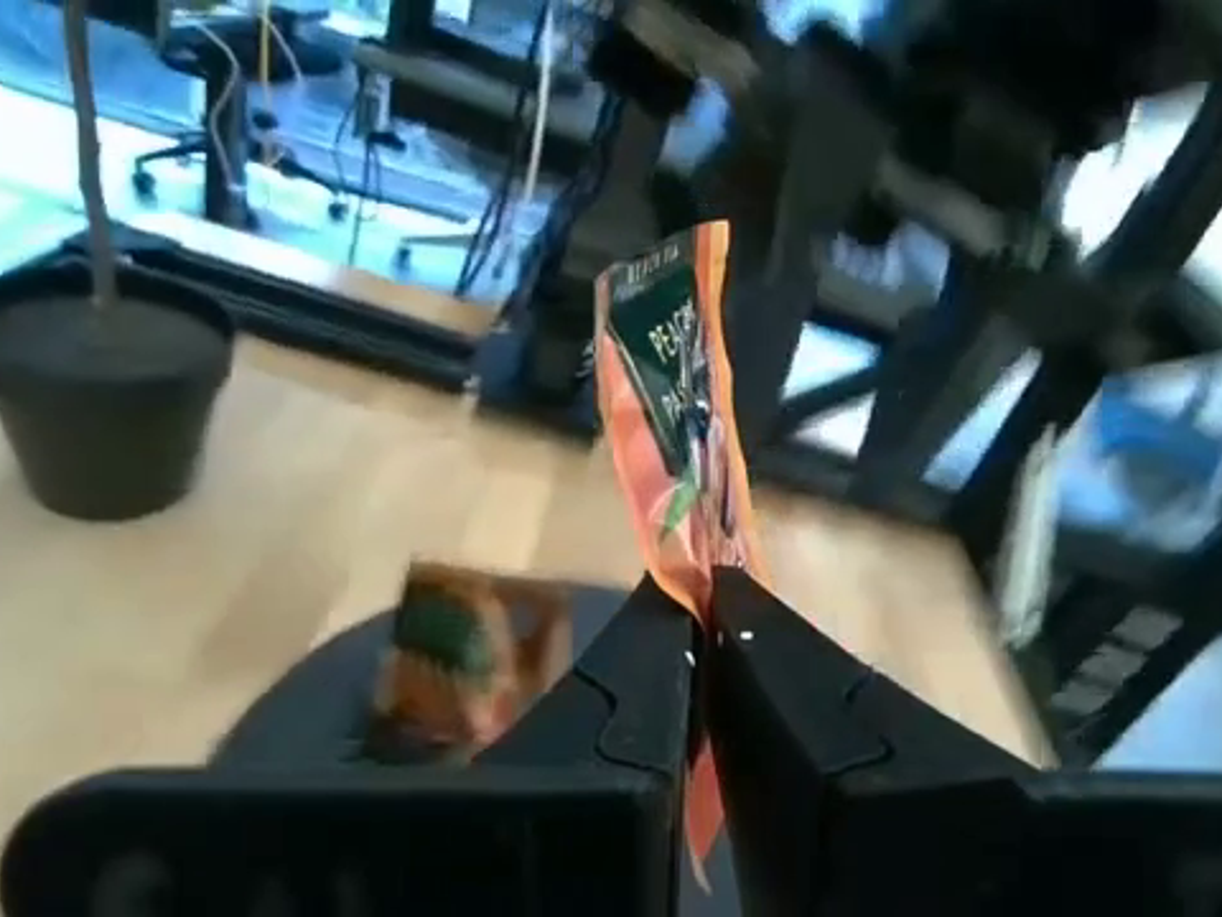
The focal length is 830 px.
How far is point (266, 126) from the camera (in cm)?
206.1
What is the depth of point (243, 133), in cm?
199.2
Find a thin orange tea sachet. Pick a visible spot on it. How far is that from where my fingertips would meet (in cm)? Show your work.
Where the fingertips would meet: pixel (697, 611), depth: about 11.0 cm
Thin orange tea sachet: pixel (660, 345), depth: about 10.9 cm
Ahead = object depth - fingertip depth = 10.9 - 11.0 = -0.1 cm
Right of the fingertips: about -0.5 cm
Down from the fingertips: about -3.5 cm
Straight-line distance = sqrt(ahead^2 + right^2 + down^2) = sqrt((-0.1)^2 + (-0.5)^2 + (-3.5)^2) = 3.5 cm
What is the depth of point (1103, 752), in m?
0.751
